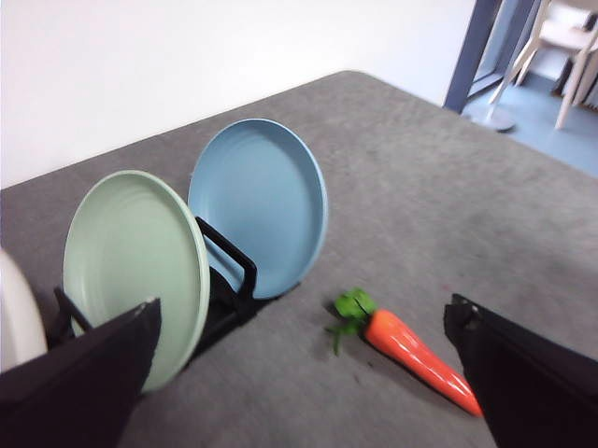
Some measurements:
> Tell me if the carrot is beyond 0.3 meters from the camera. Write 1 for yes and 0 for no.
1
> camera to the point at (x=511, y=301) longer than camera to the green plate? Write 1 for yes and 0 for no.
1
